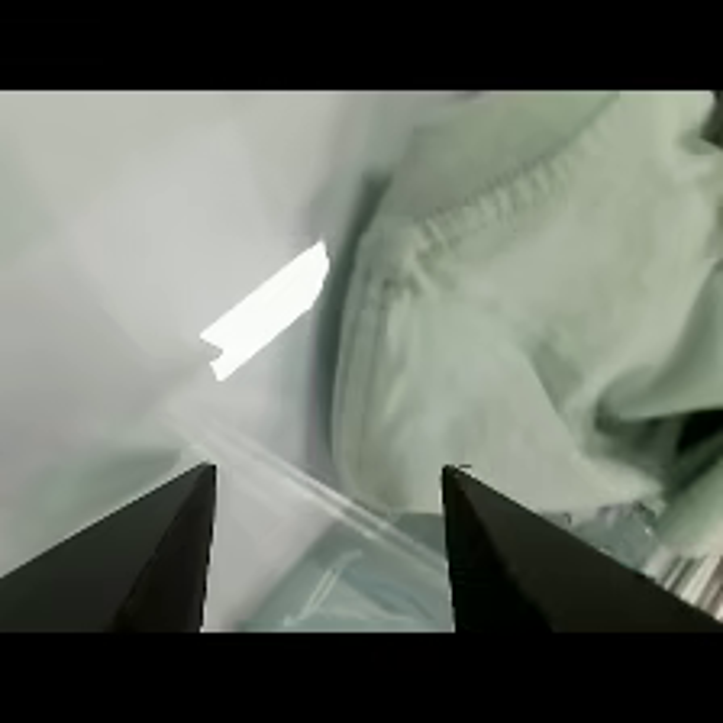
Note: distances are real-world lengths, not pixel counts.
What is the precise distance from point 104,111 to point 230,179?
0.083ft

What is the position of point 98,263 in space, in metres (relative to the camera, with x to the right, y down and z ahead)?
(-0.038, -0.018, 0.122)

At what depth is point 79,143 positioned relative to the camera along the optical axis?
11.3 cm

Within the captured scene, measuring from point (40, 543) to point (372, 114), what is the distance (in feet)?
0.327

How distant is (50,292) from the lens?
0.119 m

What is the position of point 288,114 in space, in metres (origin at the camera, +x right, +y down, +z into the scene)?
(-0.008, -0.045, 0.136)

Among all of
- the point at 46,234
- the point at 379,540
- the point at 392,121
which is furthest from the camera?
the point at 379,540

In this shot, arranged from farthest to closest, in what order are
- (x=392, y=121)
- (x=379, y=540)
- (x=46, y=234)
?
(x=379, y=540), (x=392, y=121), (x=46, y=234)

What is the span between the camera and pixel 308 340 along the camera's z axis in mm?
162

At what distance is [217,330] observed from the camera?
144mm

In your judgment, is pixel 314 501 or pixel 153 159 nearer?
pixel 153 159

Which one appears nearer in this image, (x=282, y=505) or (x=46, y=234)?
(x=46, y=234)

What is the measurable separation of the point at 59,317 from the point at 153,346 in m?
0.019

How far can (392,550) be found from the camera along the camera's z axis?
21.8 centimetres

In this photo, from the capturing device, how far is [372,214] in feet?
0.528

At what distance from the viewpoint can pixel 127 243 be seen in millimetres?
124

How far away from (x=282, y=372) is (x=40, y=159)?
0.217 ft

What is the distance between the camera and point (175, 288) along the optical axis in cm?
13.4

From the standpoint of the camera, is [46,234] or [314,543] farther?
[314,543]

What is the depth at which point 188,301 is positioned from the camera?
137mm

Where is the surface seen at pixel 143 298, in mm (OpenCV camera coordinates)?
(-32, -13, 130)
